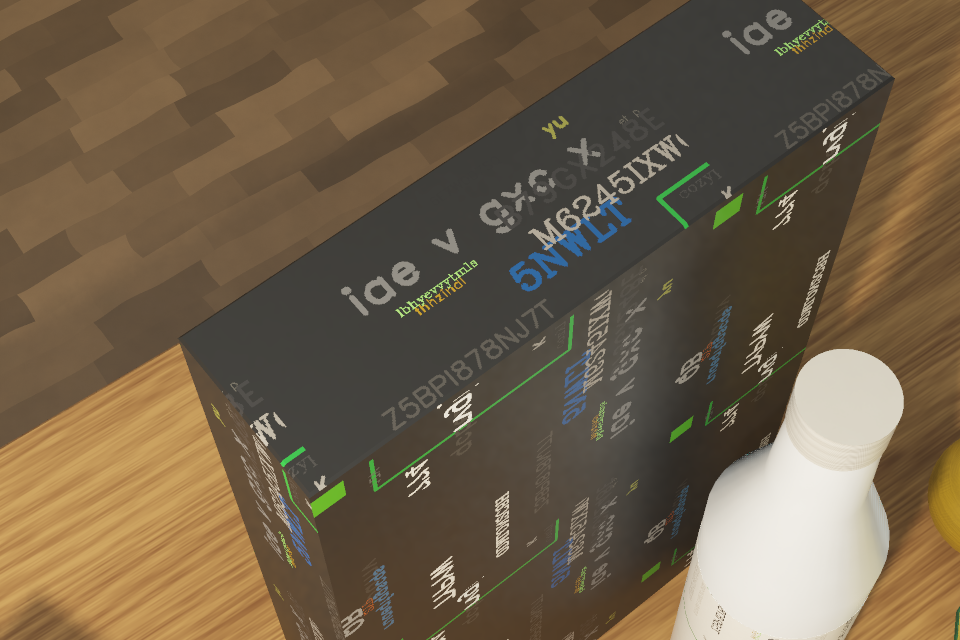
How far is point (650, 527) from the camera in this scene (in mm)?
583

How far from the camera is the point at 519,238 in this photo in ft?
1.31

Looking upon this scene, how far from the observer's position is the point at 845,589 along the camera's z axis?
509 millimetres

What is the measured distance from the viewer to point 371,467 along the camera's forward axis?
0.38m

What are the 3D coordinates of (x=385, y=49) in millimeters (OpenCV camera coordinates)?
(-92, -263, 1577)

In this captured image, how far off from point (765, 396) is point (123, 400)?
0.971 feet

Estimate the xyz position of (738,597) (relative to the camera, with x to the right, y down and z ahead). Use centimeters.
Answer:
(8.3, 8.9, 52.2)

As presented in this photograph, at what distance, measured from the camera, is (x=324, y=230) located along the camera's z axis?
1473mm

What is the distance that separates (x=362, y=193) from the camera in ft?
4.90

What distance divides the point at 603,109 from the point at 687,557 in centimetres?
28.4

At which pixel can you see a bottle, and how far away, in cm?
[799,514], 48.4 cm

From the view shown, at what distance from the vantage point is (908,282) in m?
0.73

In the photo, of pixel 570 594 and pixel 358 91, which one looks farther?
pixel 358 91

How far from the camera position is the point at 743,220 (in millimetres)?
425

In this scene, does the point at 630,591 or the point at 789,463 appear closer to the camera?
the point at 789,463

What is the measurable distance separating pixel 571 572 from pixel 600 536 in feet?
0.06

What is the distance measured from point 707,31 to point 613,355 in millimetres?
90

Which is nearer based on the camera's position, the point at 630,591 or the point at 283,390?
the point at 283,390
